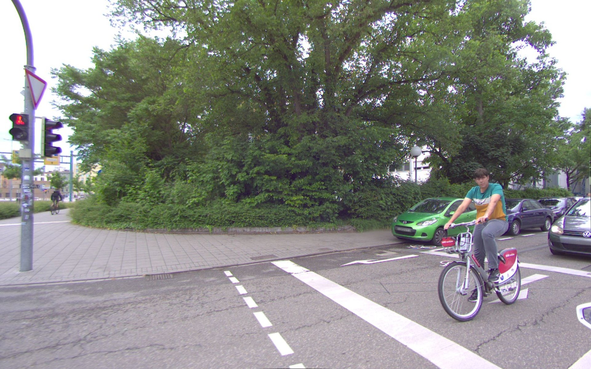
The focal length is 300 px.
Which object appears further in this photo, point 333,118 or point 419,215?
point 333,118

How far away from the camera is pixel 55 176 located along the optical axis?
1443 inches

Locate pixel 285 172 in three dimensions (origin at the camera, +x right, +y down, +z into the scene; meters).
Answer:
(-0.52, -0.58, 13.01)

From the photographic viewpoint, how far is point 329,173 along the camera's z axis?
1239 centimetres

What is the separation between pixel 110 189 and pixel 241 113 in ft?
22.6

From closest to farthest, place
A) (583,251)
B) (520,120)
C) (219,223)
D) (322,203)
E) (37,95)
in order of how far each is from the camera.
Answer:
(37,95) < (583,251) < (219,223) < (322,203) < (520,120)

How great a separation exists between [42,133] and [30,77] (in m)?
1.17

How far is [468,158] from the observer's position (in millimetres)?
19031

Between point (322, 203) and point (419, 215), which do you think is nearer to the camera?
point (419, 215)

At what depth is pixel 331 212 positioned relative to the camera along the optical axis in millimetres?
12428

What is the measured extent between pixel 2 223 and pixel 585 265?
17905 mm

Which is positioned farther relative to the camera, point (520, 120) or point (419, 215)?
point (520, 120)

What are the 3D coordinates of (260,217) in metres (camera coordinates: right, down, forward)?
(-1.42, 1.13, 11.68)

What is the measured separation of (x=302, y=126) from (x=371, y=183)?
3.79m

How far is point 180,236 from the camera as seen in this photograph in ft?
31.2

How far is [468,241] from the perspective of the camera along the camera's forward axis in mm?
4228

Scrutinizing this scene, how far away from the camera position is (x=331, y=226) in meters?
12.2

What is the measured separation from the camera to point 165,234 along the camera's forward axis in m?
9.81

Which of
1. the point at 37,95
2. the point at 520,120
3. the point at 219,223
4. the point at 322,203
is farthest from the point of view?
the point at 520,120

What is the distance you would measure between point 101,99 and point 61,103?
4.56 meters

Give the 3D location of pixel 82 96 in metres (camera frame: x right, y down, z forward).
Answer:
(-14.82, -5.99, 20.82)

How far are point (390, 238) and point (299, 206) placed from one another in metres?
3.71

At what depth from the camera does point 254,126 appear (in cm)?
1428
